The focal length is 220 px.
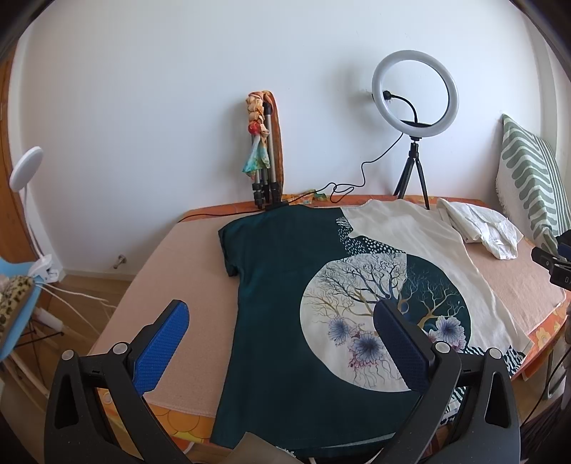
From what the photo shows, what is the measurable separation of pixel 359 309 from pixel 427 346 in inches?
10.02

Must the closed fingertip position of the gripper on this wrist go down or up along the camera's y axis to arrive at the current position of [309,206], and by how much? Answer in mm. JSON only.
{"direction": "up", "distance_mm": 116}

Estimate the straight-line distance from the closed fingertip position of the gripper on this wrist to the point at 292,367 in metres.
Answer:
0.160

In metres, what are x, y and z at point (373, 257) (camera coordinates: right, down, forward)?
(0.176, 0.040, 0.395)

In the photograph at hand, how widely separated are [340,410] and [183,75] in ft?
2.705

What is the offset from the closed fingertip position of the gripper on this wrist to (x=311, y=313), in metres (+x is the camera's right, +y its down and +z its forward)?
(0.044, 0.077, 0.170)

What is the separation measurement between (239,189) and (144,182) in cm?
36.3

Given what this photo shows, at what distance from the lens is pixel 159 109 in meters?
0.535

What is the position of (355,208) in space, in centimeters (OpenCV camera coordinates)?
(20.6, -7.6, 58.0)

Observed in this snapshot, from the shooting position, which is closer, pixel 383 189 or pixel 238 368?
pixel 238 368

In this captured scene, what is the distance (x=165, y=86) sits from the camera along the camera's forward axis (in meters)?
0.495

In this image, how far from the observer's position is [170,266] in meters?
0.435

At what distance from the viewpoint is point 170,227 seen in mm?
767

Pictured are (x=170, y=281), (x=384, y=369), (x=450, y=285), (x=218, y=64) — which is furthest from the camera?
(x=218, y=64)

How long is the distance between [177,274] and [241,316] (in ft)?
0.632

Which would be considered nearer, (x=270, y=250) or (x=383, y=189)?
(x=270, y=250)

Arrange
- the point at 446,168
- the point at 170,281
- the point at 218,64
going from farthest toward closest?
the point at 446,168, the point at 218,64, the point at 170,281

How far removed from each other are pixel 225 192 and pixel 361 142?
18.14 inches

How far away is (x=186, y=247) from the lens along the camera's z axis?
49.9 cm

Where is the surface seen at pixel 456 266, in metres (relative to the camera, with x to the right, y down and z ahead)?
(0.361, 0.061, 0.344)

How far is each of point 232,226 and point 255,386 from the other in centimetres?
38.0

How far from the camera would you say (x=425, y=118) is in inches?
20.68

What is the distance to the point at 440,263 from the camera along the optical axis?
0.353m

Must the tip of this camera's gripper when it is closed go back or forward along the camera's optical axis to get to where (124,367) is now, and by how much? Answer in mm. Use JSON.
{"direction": "back", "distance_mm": 80}

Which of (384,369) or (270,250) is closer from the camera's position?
(384,369)

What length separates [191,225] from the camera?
601 mm

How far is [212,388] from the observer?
21.1 centimetres
